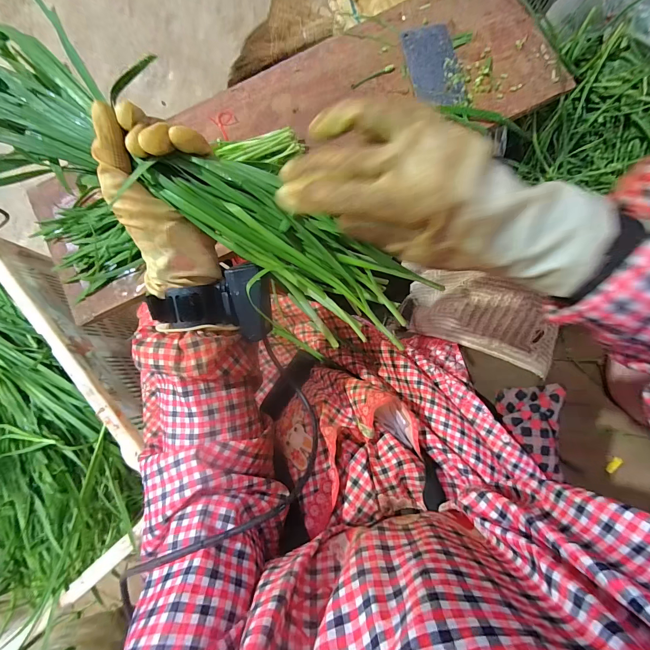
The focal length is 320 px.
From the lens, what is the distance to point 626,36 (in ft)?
2.221

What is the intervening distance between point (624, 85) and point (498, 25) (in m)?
0.329

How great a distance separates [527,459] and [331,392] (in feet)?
0.741

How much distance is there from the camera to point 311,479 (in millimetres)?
340

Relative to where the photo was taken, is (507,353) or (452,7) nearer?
(507,353)

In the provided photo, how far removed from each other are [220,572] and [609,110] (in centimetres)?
100.3

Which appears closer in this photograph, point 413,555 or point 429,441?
point 413,555

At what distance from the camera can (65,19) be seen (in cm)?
102.0

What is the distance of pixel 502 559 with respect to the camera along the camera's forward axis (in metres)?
0.204

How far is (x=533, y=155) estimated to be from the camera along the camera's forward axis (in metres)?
0.633

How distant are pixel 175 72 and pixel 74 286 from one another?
0.839m

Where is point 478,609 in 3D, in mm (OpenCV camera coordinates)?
(69, 129, 145)

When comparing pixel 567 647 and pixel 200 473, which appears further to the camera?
pixel 200 473

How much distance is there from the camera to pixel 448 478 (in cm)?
34.3

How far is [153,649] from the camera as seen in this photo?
0.567 ft

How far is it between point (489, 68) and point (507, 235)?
0.550 meters

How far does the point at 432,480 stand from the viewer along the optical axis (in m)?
0.320

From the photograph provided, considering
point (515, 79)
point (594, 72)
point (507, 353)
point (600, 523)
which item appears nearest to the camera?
point (600, 523)

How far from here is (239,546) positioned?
0.754 ft

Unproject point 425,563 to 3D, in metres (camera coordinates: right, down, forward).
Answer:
(0.056, 0.133, 0.178)

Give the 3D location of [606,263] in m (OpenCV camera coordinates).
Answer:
(0.161, -0.035, 0.183)

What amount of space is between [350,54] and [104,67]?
0.918 meters

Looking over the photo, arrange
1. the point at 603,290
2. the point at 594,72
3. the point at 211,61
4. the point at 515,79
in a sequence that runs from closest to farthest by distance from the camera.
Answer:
the point at 603,290
the point at 515,79
the point at 594,72
the point at 211,61
